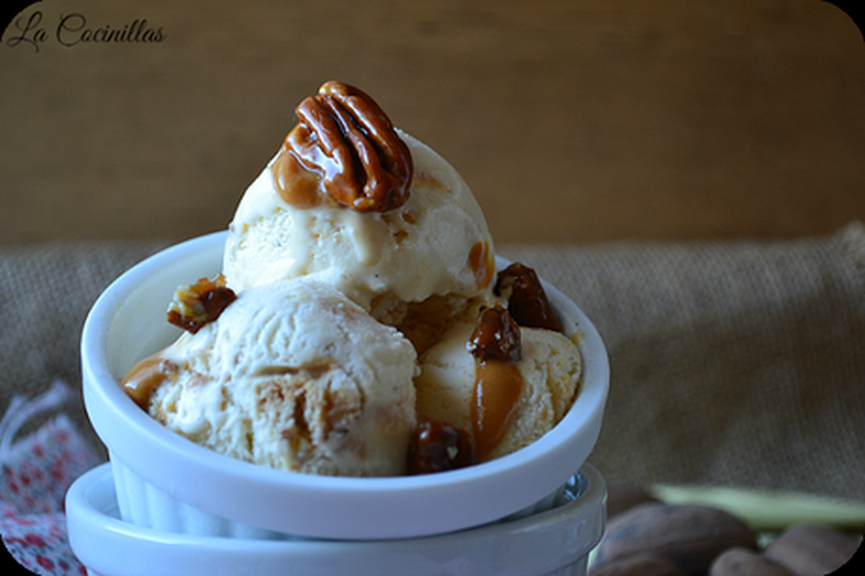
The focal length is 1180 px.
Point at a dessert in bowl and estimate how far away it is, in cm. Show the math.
Location: (373, 396)
Opposite edges: (83, 373), (598, 336)
Size in the image = √((598 - 83)² + (373 - 336)²) = 516 px
Physical size ≈ 9.5 cm
Distance = focal length · physical size / size in the image = 1180 · 9.5 / 516 = 21.7 cm
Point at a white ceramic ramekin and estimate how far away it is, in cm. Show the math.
Location: (288, 496)
Opposite edges: (85, 401), (559, 484)
Size in the image = √((559 - 85)² + (484 - 401)²) = 481 px
Physical size ≈ 8.2 cm
Distance = focal length · physical size / size in the image = 1180 · 8.2 / 481 = 20.1 cm
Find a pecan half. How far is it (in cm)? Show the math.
Location: (352, 149)
Opposite edges: (309, 98), (399, 206)
Size in the image = √((399 - 309)² + (206 - 98)²) = 141 px
Physical size ≈ 2.7 cm
Distance = focal length · physical size / size in the image = 1180 · 2.7 / 141 = 22.6 cm
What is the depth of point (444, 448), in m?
0.204
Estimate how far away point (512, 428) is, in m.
0.221
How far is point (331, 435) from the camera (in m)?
0.202
